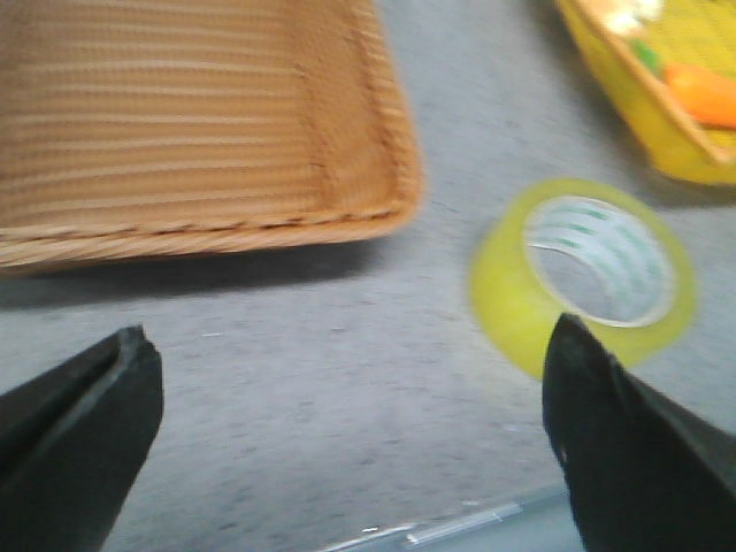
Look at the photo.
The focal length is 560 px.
Judging by eye, the point at column 390, row 90 is 0.299 metres from the camera.
The estimated depth of the point at column 446, row 101 from the camera is 0.406 metres.
In the comparison between the point at column 345, row 132 and the point at column 71, row 529, the closer to the camera is the point at column 71, row 529.
The vector from the point at column 71, row 529 to the point at column 390, row 90 has a length of 0.260 metres.
In the real scene, the point at column 277, row 335 and the point at column 399, row 61 are separated by 0.240 metres, point to point.
